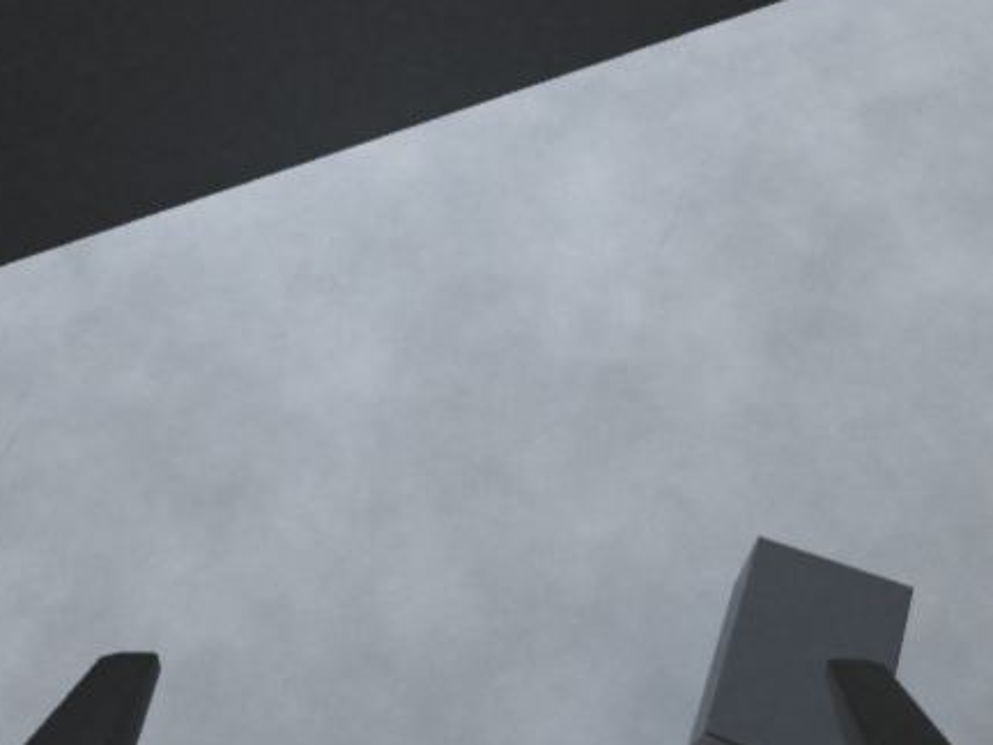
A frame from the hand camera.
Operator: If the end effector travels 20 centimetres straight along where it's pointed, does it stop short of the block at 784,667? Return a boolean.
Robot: False
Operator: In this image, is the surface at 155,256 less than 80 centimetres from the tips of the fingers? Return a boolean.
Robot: True
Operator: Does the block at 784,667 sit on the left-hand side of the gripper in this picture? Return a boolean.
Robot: False
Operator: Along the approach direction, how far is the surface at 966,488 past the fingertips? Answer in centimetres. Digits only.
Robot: 18.1
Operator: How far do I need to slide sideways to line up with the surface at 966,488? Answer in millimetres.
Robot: right 162
